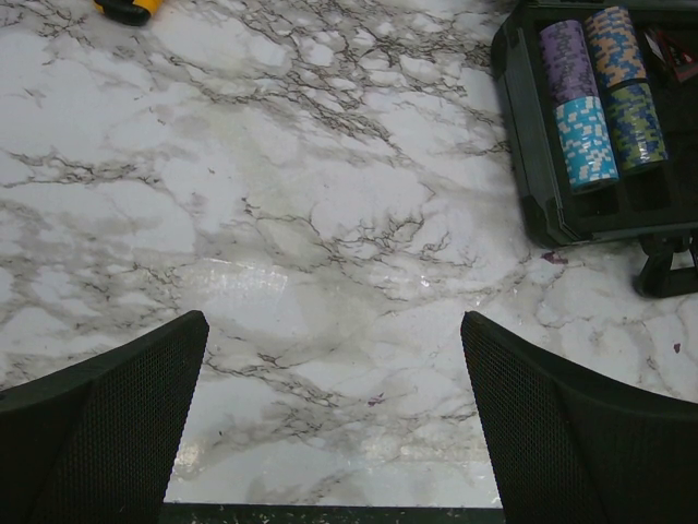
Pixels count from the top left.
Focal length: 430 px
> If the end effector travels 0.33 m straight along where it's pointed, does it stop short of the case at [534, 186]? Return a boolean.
False
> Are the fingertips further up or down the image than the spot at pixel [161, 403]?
In the image, the fingertips appear further up.
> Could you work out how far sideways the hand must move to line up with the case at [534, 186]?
For the case at [534, 186]: 6.3 in right.
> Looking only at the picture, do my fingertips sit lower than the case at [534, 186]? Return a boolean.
True.
